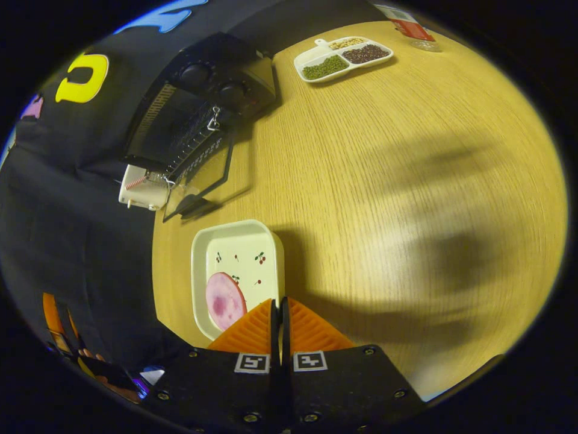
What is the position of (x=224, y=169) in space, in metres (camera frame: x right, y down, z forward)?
(-0.078, -0.066, 0.222)

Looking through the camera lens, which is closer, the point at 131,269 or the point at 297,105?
the point at 297,105

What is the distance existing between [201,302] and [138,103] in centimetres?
34.3

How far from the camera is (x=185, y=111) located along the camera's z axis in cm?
32.8

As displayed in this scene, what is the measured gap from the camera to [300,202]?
19.8 centimetres

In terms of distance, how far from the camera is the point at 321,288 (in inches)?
6.43

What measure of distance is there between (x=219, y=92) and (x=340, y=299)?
1.005 feet

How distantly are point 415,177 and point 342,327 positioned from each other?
0.511ft

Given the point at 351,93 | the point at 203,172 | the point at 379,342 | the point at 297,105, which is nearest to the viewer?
the point at 379,342

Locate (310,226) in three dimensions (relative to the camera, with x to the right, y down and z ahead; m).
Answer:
(0.021, 0.010, 0.185)

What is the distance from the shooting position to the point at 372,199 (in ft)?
0.50

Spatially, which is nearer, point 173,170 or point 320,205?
point 320,205

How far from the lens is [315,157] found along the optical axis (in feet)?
0.64

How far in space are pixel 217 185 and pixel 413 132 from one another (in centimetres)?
21.9

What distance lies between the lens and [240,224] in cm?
17.5

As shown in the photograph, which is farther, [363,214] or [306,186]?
[306,186]

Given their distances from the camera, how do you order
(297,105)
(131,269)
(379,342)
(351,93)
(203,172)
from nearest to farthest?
(379,342) < (351,93) < (297,105) < (203,172) < (131,269)

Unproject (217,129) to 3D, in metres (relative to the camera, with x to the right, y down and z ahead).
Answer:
(-0.103, -0.148, 0.246)

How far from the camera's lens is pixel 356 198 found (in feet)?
0.53

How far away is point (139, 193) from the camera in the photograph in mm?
432

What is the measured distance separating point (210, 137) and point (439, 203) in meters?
0.30

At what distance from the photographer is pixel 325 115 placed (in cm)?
19.5

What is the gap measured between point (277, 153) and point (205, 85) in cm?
15.0
